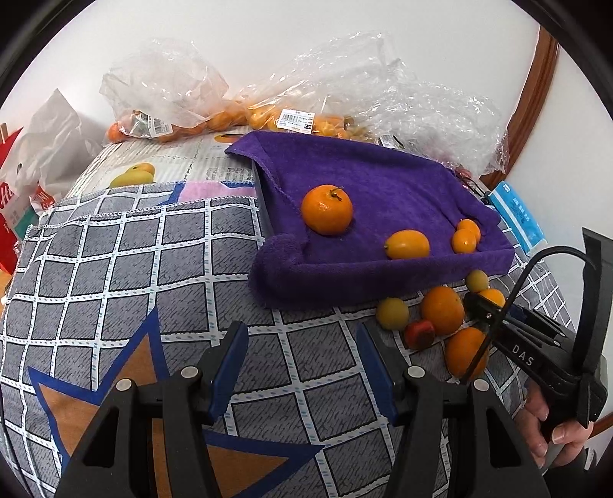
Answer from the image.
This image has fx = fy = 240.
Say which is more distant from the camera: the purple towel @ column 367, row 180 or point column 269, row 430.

purple towel @ column 367, row 180

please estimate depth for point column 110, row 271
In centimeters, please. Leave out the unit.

13.8

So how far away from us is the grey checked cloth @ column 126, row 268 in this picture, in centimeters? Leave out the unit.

14.3

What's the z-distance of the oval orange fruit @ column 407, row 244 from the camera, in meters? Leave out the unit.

0.183

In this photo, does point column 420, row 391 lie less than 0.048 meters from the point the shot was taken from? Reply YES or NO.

NO

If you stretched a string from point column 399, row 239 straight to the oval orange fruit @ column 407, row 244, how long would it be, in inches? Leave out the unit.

0.3

